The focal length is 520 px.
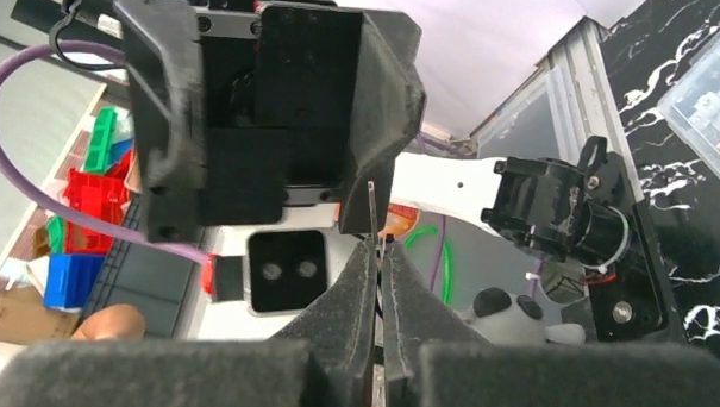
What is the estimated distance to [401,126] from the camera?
0.142 meters

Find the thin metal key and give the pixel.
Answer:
(373,210)

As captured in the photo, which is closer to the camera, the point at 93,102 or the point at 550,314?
the point at 550,314

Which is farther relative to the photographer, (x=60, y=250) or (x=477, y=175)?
(x=60, y=250)

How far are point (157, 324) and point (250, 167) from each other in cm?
209.5

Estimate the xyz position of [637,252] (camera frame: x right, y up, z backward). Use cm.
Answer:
(26.0, -4.6, -47.1)

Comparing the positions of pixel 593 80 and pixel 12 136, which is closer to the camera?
pixel 593 80

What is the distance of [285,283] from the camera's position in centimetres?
26.3

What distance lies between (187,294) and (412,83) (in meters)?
2.225

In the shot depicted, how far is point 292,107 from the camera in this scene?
208 mm

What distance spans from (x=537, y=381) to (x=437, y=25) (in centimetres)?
70.7

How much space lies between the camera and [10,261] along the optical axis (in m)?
2.184

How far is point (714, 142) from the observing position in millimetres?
396

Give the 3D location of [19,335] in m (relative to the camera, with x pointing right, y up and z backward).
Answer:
(-1.321, -0.510, -2.086)

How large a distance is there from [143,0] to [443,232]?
68.5cm

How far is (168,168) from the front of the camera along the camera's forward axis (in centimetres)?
17.2

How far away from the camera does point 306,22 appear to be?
7.44 inches

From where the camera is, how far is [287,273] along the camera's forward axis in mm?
265
